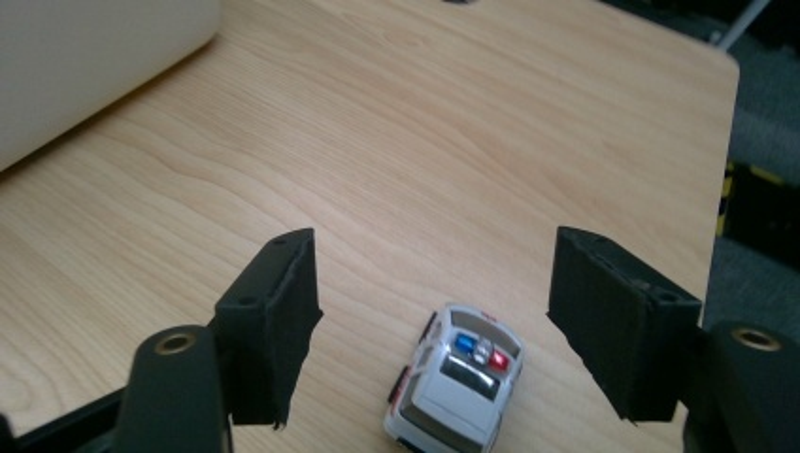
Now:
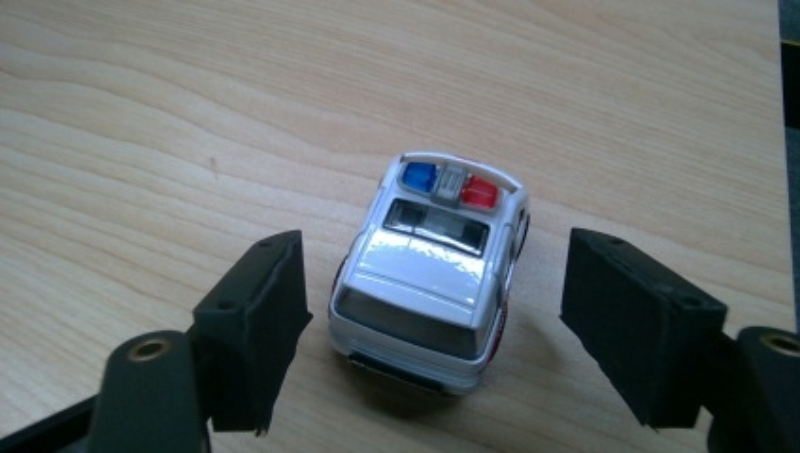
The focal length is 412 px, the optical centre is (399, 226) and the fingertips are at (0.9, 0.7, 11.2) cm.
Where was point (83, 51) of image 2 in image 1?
[221, 157]
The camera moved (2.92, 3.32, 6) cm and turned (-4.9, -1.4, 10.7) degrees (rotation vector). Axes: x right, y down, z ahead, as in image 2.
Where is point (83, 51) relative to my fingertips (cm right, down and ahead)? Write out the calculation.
Same point in image 1: (221, 157)
Lens distortion: small
With the camera's turn undone = (221, 157) rotated by (4.9, 1.4, -10.7) degrees = (217, 155)
Disparity in x = 217 − 83 = 134 px
Pixels from centre = 217 − 399 = -182 px
Depth = (focal length × move right − pixels from centre × move ahead) ÷ disparity = (412 × 2.92 − (-182) × 6) ÷ 134 = (1203.04 − (-1092)) ÷ 134 = 2295.04 ÷ 134 = 17.1 cm
Right of the camera = (x − centre x) × depth ÷ focal length = (83 − 399) × 17.1 ÷ 412 = -13.1 cm
Down from the camera = (y − centre y) × depth ÷ focal length = (51 − 226) × 17.1 ÷ 412 = -7.3 cm
Offset = (right, down, depth) − fingertips = (-13.1, -7.3, 17.1) − (0.9, 0.7, 11.2) = (-14.0, -8.0, 5.9) cm
Between the fingers? no
